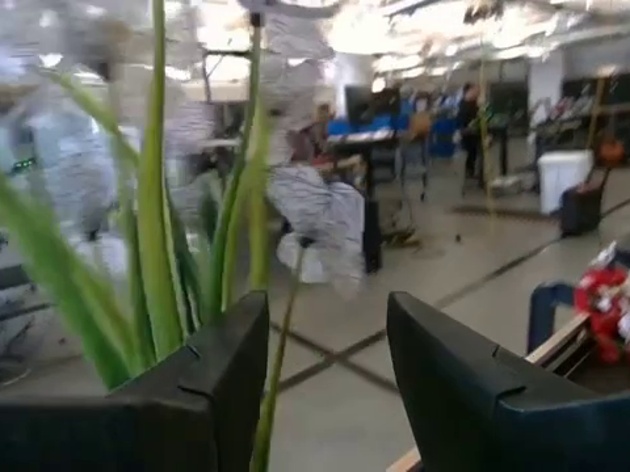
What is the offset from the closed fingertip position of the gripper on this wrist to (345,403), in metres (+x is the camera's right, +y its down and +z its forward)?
(0.129, 0.715, 1.758)

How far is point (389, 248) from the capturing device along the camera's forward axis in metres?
3.943

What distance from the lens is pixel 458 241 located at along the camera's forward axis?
3900mm

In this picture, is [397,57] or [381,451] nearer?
[381,451]

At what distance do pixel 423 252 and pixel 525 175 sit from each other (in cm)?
228.2

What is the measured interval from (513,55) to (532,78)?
32.8 centimetres

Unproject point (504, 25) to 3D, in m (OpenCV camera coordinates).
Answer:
(2.070, -2.306, 4.745)

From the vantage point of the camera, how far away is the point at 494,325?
2401mm

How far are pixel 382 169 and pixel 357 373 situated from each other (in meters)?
3.000

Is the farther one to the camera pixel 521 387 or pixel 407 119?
pixel 407 119

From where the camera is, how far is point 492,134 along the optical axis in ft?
16.635

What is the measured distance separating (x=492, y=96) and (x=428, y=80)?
0.771 meters

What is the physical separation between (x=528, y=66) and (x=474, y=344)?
5.641m

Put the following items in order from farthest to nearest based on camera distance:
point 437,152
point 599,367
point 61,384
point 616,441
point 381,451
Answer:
point 437,152 → point 61,384 → point 381,451 → point 599,367 → point 616,441

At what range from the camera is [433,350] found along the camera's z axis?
7.9 centimetres

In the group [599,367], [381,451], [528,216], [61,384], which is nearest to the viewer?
[599,367]

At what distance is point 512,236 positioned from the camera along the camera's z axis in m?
3.912

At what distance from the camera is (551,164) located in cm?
411.0

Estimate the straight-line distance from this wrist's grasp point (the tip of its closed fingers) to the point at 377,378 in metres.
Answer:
2.060

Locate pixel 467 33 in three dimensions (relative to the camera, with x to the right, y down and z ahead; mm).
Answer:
(1679, -2235, 4763)

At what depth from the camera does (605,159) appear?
4906 mm

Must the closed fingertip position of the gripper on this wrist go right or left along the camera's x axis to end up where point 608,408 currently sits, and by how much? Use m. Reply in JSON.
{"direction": "right", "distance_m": 0.025}

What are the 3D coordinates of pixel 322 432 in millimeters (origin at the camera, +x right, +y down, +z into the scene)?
(27, 789, 1700)

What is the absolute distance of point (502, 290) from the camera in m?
2.815

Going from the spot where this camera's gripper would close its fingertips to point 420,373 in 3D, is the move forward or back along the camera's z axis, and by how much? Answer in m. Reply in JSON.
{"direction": "back", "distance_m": 0.025}

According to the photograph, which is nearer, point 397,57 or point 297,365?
point 297,365

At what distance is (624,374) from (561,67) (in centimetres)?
534.6
